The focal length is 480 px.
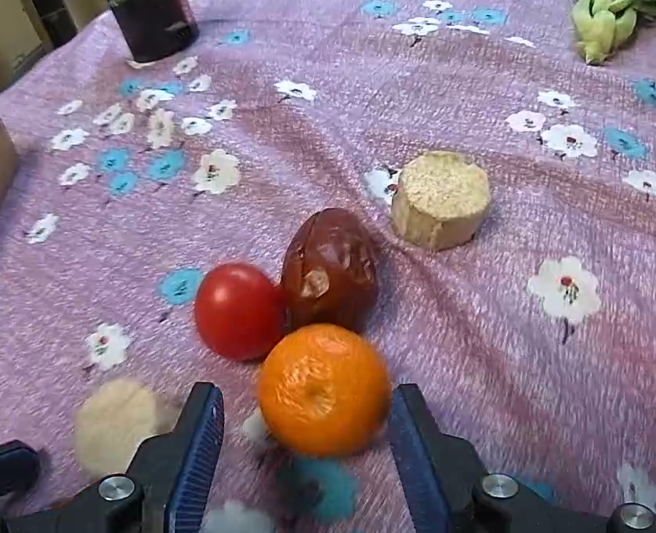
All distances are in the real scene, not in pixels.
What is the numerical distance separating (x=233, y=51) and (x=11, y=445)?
26.5 centimetres

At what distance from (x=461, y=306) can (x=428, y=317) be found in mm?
12

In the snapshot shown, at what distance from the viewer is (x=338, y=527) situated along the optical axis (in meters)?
0.121

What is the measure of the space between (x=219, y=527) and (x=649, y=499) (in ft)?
0.416

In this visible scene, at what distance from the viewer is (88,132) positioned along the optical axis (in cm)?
27.4

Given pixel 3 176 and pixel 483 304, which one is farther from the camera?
pixel 3 176

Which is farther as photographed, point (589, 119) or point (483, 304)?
point (589, 119)

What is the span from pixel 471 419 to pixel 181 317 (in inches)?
4.27

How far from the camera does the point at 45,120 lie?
0.965 ft

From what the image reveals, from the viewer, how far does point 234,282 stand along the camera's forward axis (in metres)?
0.143

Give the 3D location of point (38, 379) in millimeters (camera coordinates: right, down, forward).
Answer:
(-116, 46, 166)

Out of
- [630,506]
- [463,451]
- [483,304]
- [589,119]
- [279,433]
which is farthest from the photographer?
[589,119]

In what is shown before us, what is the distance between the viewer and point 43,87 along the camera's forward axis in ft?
1.080

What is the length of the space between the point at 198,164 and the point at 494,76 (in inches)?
6.41

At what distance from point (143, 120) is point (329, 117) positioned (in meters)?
0.116

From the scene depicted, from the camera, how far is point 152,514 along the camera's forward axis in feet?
0.238

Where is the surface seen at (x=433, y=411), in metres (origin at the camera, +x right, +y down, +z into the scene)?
(0.032, 0.043, 0.137)

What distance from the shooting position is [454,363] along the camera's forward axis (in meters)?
0.144

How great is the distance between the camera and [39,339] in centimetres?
17.9

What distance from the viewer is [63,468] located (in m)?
0.141

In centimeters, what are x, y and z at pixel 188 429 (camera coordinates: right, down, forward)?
(-3.0, 3.6, 9.8)

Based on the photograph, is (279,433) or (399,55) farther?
(399,55)

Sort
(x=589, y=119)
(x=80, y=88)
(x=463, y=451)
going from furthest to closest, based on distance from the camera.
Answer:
(x=80, y=88), (x=589, y=119), (x=463, y=451)
